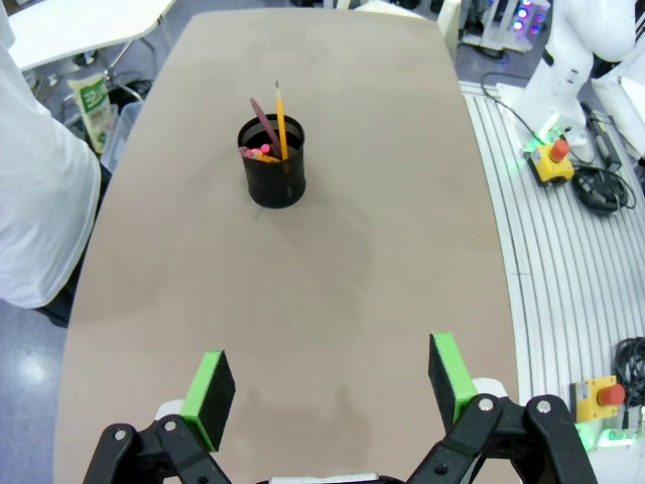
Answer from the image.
[request] Where along the depth axis is the point at x=217, y=158, counting from the camera? Answer in a sentence.
[reply] It's roughly 537 mm from the lens.
[request] When you look at this photo, can you tell me which of the two, the point at x=585, y=184 or the point at x=236, y=376, is positioned farther away from the camera that took it? Answer in a sentence.
[reply] My answer is the point at x=585, y=184.
[request] Which of these two is further from the camera: the point at x=296, y=439, the point at x=318, y=186? Tell me briefly.
[reply] Probably the point at x=318, y=186.
[request] depth from camera for the point at x=380, y=217
Answer in a sentence.
[reply] The depth is 499 mm.
[request] The point at x=16, y=203 — depth? Tell me briefly.
[reply] About 415 mm.
